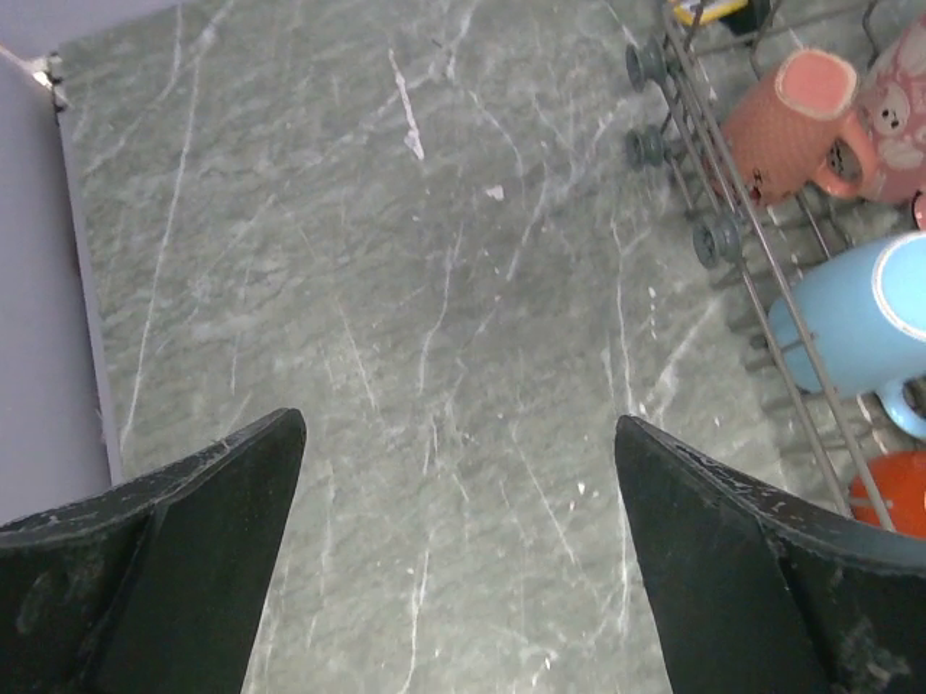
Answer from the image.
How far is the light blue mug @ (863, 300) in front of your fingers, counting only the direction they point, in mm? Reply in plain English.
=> The fingertips would draw level with the light blue mug @ (863, 300) after a forward move of 121 millimetres.
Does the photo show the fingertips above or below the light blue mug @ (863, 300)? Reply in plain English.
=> The fingertips appear below the light blue mug @ (863, 300) in the photo.
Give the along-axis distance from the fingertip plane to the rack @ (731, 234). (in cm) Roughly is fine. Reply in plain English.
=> The axial distance from the jaws to the rack @ (731, 234) is 17 centimetres.
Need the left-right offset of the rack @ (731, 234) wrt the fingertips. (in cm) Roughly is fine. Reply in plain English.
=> Measured sideways from the fingers, the position of the rack @ (731, 234) is 15 centimetres right.
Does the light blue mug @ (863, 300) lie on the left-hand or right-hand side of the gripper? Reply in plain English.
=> With respect to the fingers, the light blue mug @ (863, 300) is located on the right.
